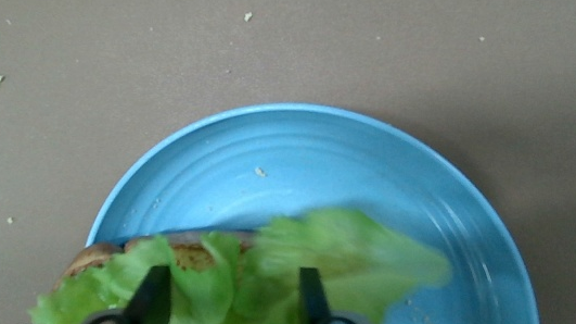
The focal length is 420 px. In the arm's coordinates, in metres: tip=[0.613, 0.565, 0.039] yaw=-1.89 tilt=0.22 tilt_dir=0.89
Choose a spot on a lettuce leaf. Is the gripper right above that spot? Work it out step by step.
Lettuce leaf: pixel (241, 293)
Where the gripper would land: (236, 290)
Error right in the picture ≈ 0.003 m
Error up in the picture ≈ 0.002 m
Picture right, in the arm's axes = (cos(yaw), sin(yaw)) = (cos(-1.89), sin(-1.89)) = (-0.314, -0.949)
Picture up, in the arm's axes = (-sin(yaw), cos(yaw)) = (0.949, -0.314)
Move = error right · picture right + error up · picture up = 0.003 · (-0.314, -0.949) + 0.002 · (0.949, -0.314) = (0.001, -0.003) m
Target = tip + move = (0.613, 0.565) + (0.001, -0.003) = (0.614, 0.562) m
Length of the move = √(0.001² + (-0.003)²) = 0.003 m
Lined up (within 0.02 m)? 0.003 < 0.02, so yes
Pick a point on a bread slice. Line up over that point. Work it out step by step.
Bread slice: pixel (180, 253)
Where the gripper would land: (236, 290)
Error right in the picture ≈ -0.018 m
Error up in the picture ≈ 0.017 m
Picture right, in the arm's axes = (cos(yaw), sin(yaw)) = (cos(-1.89), sin(-1.89)) = (-0.314, -0.949)
Picture up, in the arm's axes = (-sin(yaw), cos(yaw)) = (0.949, -0.314)
Move = error right · picture right + error up · picture up = -0.018 · (-0.314, -0.949) + 0.017 · (0.949, -0.314) = (0.022, 0.012) m
Target = tip + move = (0.613, 0.565) + (0.022, 0.012) = (0.635, 0.577) m
Length of the move = √(0.022² + 0.012²) = 0.025 m
Lined up before moving (within 0.02 m)? 0.025 ≥ 0.02, so no
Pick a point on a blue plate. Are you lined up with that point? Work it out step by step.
Blue plate: pixel (348, 170)
Where the gripper would land: (236, 290)
Error right in the picture ≈ 0.042 m
Error up in the picture ≈ 0.044 m
Picture right, in the arm's axes = (cos(yaw), sin(yaw)) = (cos(-1.89), sin(-1.89)) = (-0.314, -0.949)
Picture up, in the arm's axes = (-sin(yaw), cos(yaw)) = (0.949, -0.314)
Move = error right · picture right + error up · picture up = 0.042 · (-0.314, -0.949) + 0.044 · (0.949, -0.314) = (0.029, -0.054) m
Target = tip + move = (0.613, 0.565) + (0.029, -0.054) = (0.642, 0.511) m
Length of the move = √(0.029² + (-0.054)²) = 0.061 m
Lined up (within 0.02 m)? 0.061 ≥ 0.02, so no
